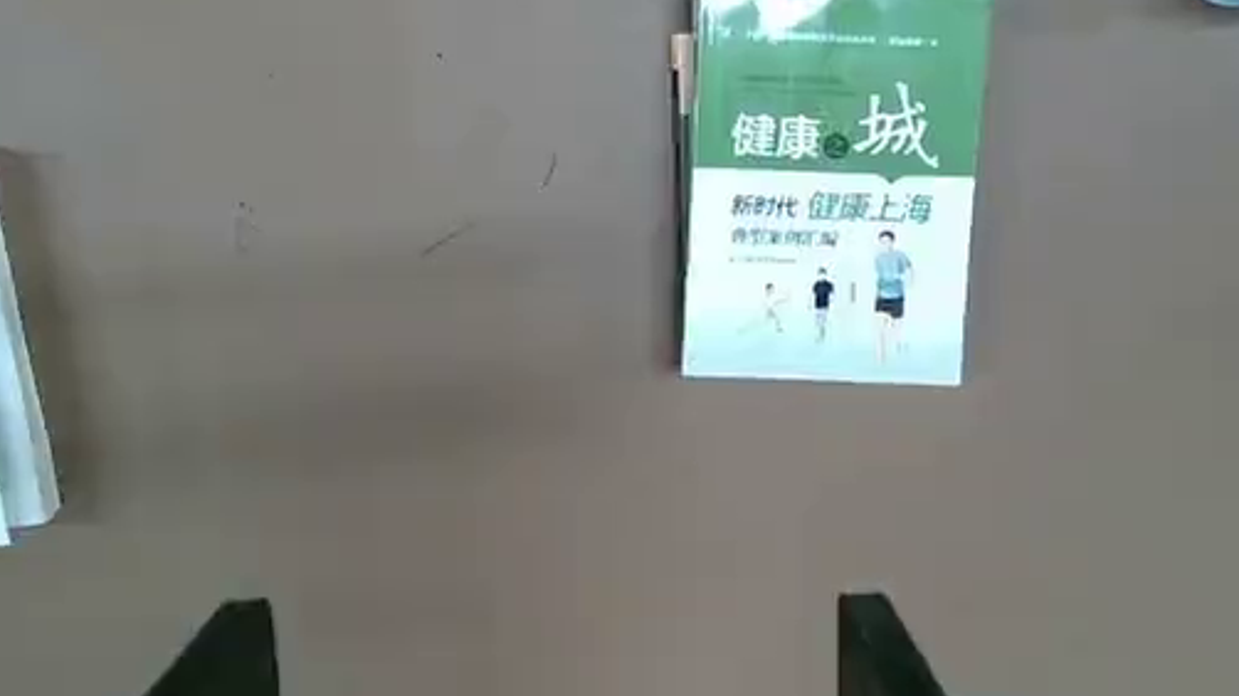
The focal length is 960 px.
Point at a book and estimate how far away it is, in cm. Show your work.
Position in the image: (837, 114)
Endpoints: (690, 174), (973, 186)
Size in the image = sqrt((973 - 690)**2 + (186 - 174)**2) = 283 px
Real size ~ 17.0 cm
Distance = focal length * real size / size in the image = 960 * 17.0 / 283 = 57.7 cm
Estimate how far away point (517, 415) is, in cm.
62.2
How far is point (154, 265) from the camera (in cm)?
60.0
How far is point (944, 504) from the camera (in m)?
0.642
